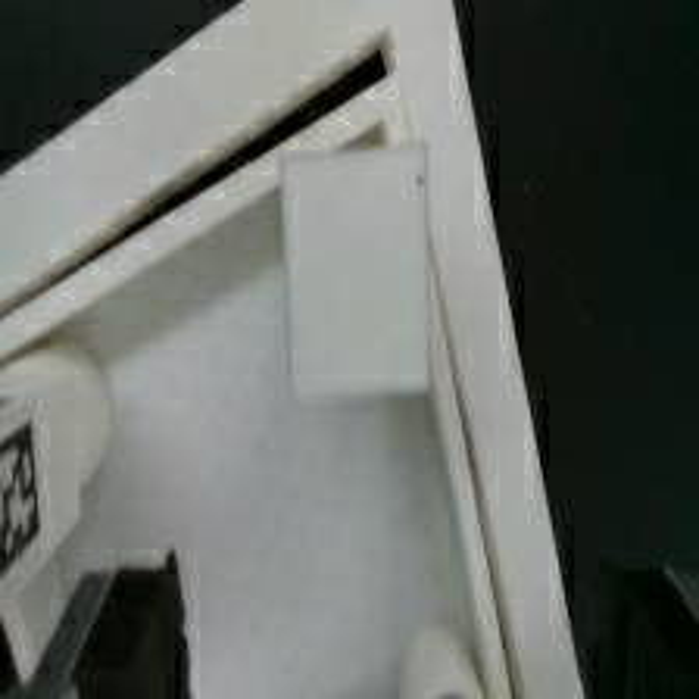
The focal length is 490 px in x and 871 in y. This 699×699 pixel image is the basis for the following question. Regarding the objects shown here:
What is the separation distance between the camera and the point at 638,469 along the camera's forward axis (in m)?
0.209

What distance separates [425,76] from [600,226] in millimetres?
87

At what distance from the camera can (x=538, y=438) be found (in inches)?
8.10

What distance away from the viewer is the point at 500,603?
18.6cm

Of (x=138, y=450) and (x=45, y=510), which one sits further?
(x=138, y=450)

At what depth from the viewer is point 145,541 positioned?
202 millimetres

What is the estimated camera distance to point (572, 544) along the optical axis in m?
0.211

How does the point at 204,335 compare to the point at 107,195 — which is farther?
the point at 204,335

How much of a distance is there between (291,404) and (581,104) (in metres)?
0.132

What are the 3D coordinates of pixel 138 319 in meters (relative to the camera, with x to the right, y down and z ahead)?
(-0.084, -0.005, 0.193)

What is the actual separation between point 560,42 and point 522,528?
0.105 m

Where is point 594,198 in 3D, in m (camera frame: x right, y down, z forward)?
(0.096, -0.033, 0.197)

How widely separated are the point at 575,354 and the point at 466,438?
5.7cm

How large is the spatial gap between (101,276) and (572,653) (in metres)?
0.187

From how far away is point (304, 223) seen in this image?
0.108 metres

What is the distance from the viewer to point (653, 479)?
21.0 centimetres

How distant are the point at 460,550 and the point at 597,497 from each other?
0.063m

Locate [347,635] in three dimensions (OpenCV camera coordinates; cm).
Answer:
(-0.3, 7.0, 21.0)

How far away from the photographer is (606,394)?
0.206 metres

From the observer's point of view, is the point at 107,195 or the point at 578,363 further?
the point at 578,363

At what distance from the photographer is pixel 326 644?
0.689ft
